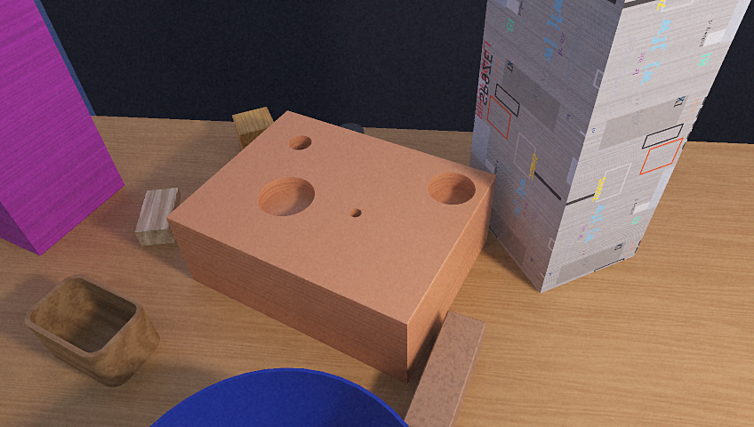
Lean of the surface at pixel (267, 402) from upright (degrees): 16°
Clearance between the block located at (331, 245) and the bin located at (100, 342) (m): 0.05 metres
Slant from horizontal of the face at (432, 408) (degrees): 0°
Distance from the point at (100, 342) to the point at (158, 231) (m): 0.10 metres
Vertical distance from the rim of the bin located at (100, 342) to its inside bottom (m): 0.04 metres
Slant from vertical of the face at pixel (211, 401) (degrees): 7°
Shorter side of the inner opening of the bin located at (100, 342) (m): 0.04 metres
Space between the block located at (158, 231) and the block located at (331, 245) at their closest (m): 0.04 metres
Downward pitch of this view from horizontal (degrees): 45°
